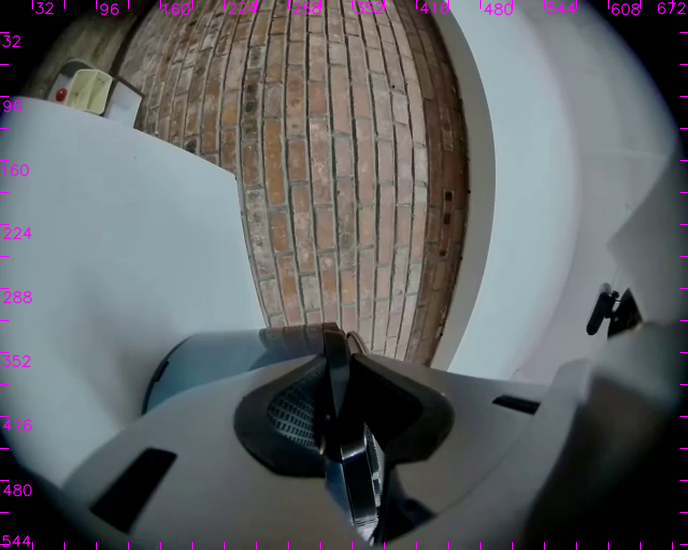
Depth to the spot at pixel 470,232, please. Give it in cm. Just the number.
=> 43.8
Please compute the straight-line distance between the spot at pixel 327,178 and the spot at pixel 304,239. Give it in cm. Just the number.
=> 16.4
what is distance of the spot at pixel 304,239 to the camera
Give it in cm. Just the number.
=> 41.2
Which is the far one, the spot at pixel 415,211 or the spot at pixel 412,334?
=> spot at pixel 412,334
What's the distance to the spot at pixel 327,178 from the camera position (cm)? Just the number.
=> 37.1
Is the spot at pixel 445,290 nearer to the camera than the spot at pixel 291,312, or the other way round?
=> spot at pixel 291,312
